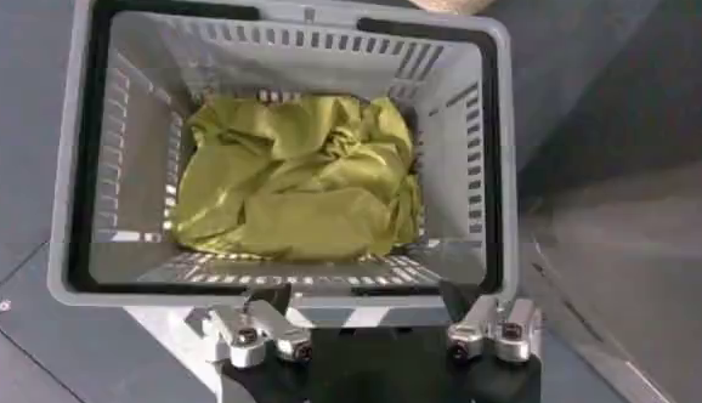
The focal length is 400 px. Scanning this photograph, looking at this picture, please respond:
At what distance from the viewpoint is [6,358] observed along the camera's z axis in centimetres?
51.2

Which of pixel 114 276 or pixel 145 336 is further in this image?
pixel 145 336

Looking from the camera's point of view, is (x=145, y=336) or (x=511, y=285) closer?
(x=511, y=285)

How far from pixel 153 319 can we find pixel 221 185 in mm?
210

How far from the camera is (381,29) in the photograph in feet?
1.329

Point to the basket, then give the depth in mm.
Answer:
(79,215), 348 mm

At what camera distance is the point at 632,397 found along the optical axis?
0.559 m

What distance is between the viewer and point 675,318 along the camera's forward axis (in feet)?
1.213

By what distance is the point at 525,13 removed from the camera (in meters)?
0.624

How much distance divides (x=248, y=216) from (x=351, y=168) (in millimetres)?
141

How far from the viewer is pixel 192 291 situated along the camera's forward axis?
36.3cm

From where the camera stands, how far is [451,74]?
0.460 m

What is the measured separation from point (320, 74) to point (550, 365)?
52.2 cm

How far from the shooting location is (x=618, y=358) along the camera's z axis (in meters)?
0.505

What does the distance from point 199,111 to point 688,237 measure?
533mm

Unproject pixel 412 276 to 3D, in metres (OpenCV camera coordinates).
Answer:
(0.068, 0.083, 0.447)

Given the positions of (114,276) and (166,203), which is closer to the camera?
(114,276)

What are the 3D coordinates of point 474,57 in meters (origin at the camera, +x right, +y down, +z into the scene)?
(0.130, -0.152, 0.419)
